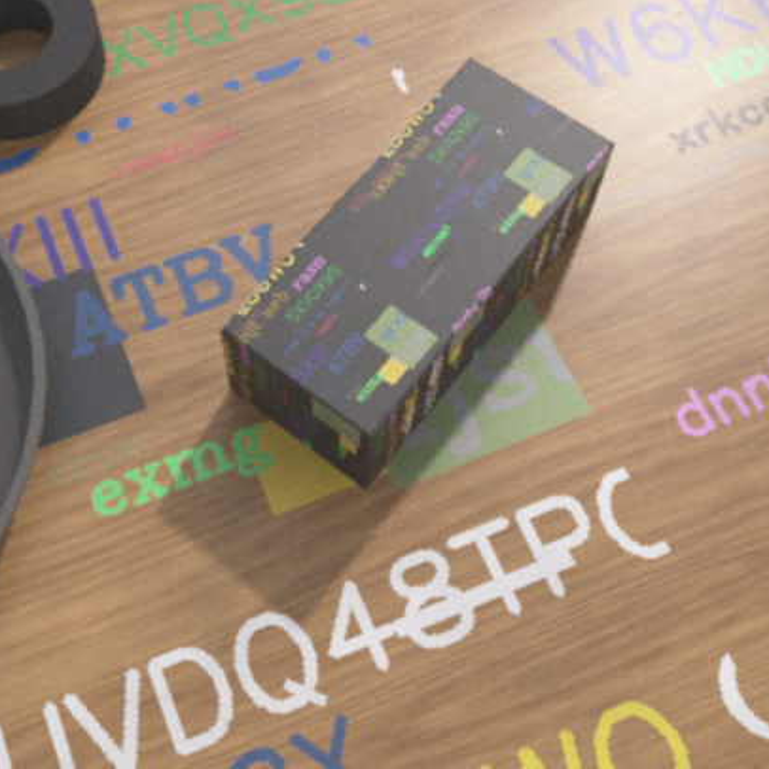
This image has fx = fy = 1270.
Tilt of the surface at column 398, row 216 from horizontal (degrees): 0°
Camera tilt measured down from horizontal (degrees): 66°
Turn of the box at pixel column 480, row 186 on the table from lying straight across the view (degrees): 53°
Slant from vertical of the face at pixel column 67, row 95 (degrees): 0°
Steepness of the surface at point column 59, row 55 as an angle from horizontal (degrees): 0°
